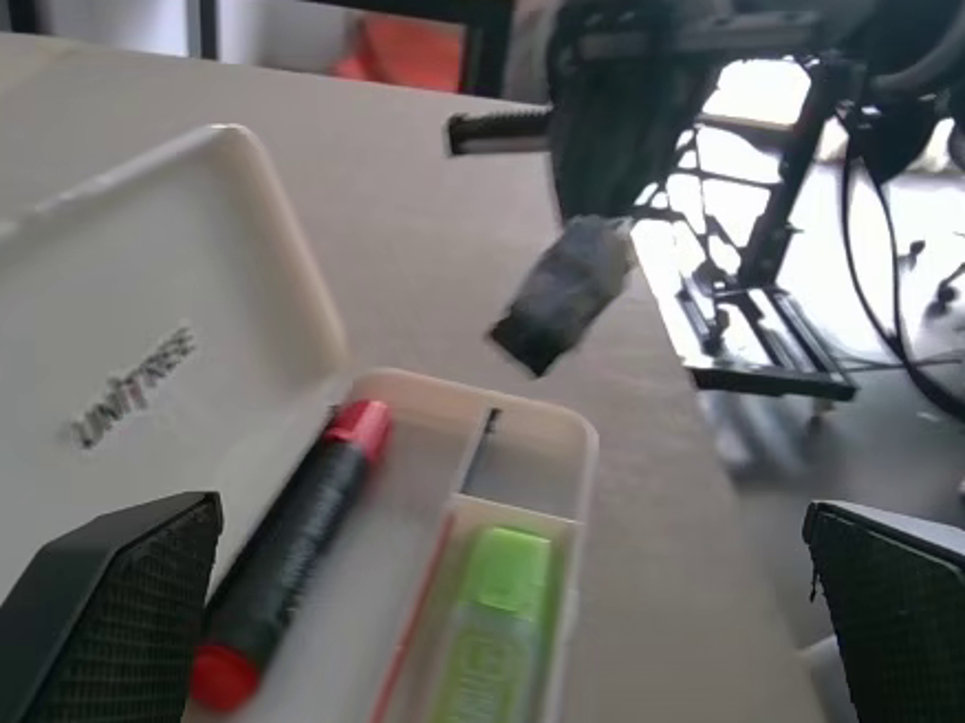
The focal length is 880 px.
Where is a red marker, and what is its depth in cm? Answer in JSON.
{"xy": [254, 602], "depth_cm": 20.3}
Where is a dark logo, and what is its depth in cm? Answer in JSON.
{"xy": [128, 391], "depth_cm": 21.0}
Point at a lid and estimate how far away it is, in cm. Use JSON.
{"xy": [133, 342], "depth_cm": 21.3}
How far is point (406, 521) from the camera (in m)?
0.261
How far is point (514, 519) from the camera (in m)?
0.247
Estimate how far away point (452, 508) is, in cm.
25.4
